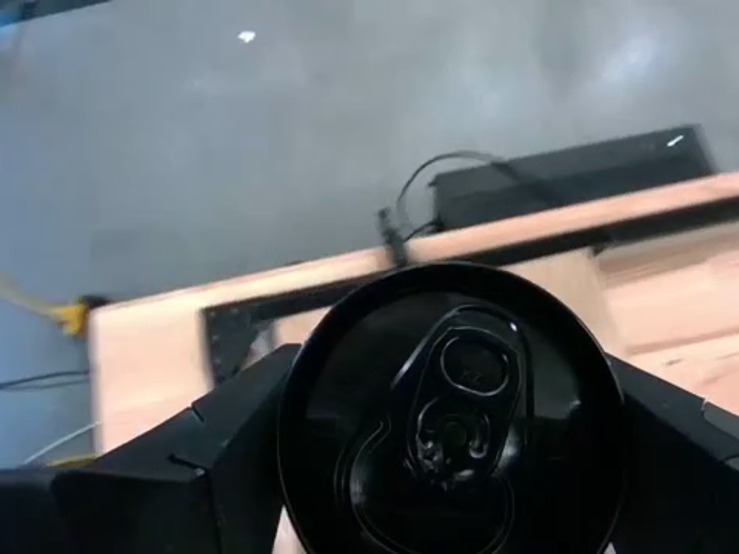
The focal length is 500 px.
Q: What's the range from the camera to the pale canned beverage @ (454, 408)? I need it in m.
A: 0.08
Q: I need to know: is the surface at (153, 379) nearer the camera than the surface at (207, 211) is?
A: yes
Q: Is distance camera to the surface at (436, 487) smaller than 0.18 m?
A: yes
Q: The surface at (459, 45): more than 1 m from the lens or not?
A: yes
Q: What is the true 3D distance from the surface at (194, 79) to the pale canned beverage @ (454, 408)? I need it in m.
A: 1.68
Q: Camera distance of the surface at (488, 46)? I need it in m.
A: 1.45
